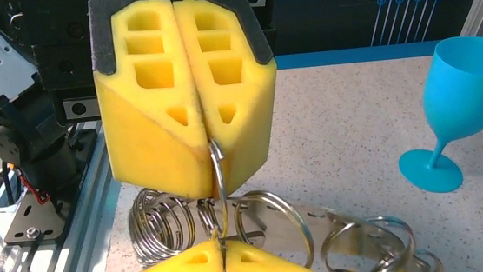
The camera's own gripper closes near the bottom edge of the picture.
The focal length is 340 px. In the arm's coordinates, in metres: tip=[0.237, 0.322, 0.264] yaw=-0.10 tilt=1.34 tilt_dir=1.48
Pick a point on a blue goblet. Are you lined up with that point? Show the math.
Blue goblet: pixel (460, 83)
Where the gripper would land, going straight down: (225, 259)
Error right in the picture ≈ 0.220 m
Error up in the picture ≈ 0.225 m
Picture right, in the arm's axes = (cos(yaw), sin(yaw)) = (cos(-0.10), sin(-0.10)) = (0.995, -0.100)
Picture up, in the arm's axes = (-sin(yaw), cos(yaw)) = (0.100, 0.995)
Move = error right × picture right + error up × picture up = 0.220 × (0.995, -0.100) + 0.225 × (0.100, 0.995) = (0.241, 0.202) m
Target = tip + move = (0.237, 0.322) + (0.241, 0.202) = (0.478, 0.524) m
Length of the move = √(0.241² + 0.202²) = 0.314 m
Lined up (within 0.02 m)? 0.314 ≥ 0.02, so no
